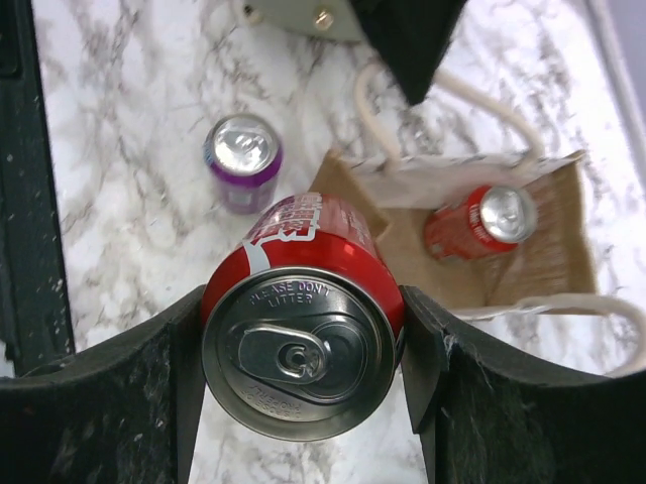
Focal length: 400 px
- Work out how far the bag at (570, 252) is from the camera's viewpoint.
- 32.6 centimetres
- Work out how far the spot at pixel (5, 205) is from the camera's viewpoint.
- 38.1 centimetres
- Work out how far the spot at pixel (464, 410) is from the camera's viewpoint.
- 7.8 centimetres
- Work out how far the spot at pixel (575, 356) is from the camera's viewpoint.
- 46.6 centimetres
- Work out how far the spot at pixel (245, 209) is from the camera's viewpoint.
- 39.5 centimetres
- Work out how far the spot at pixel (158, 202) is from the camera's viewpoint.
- 40.8 centimetres
